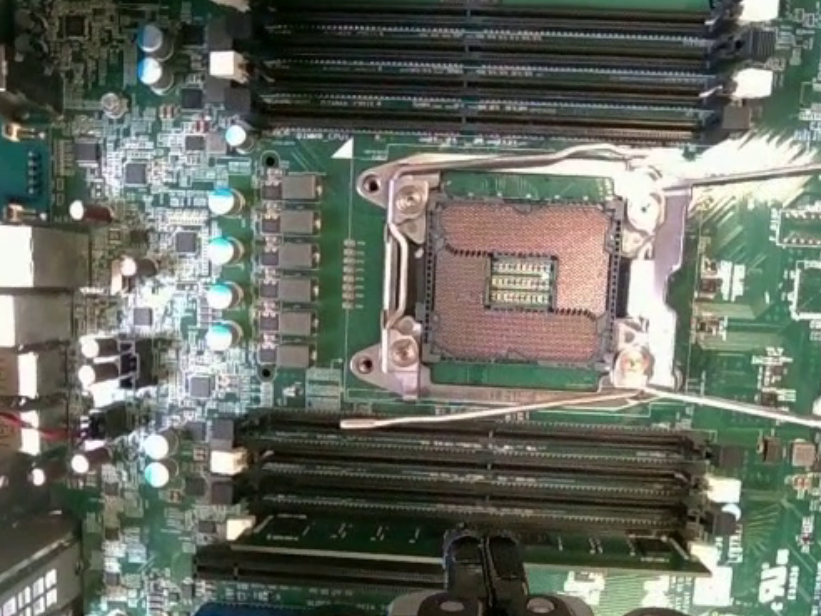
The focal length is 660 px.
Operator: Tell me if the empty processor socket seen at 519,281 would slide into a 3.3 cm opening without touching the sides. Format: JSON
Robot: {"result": false}
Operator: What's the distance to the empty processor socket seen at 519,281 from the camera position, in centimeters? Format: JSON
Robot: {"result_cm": 20.3}
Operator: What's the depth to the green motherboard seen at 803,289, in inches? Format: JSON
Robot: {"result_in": 7.9}
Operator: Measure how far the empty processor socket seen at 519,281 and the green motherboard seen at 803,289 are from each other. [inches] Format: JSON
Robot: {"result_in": 3.4}
